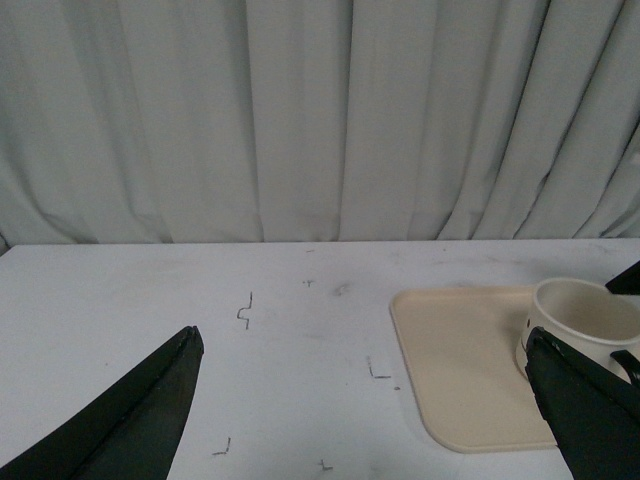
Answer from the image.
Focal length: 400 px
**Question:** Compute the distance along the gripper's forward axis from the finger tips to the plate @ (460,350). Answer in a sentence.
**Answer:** Only counting the approach direction, the plate @ (460,350) is forward of the fingertip plane by 242 mm.

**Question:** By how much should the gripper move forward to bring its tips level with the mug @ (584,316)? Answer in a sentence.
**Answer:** Only counting the approach direction, the mug @ (584,316) is forward of the fingertip plane by 232 mm.

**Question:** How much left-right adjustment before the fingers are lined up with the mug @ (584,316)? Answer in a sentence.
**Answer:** To line the gripper up with the mug @ (584,316), it needs to move 259 mm to the right.

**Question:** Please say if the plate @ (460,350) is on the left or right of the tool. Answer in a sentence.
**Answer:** For alignment with the plate @ (460,350), the direction of travel is right.

